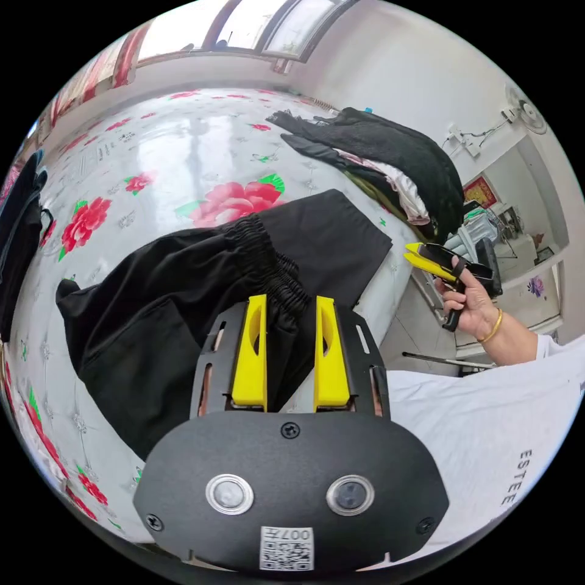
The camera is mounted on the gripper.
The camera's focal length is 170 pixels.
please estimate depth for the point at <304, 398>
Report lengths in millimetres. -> 255 mm
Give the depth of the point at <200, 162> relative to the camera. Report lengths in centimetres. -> 35.6 cm
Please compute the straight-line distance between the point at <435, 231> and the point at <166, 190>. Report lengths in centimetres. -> 99.1 cm
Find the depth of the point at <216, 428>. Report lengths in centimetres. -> 4.4 cm
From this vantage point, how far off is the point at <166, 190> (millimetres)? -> 295 mm
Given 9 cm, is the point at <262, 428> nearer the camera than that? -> yep
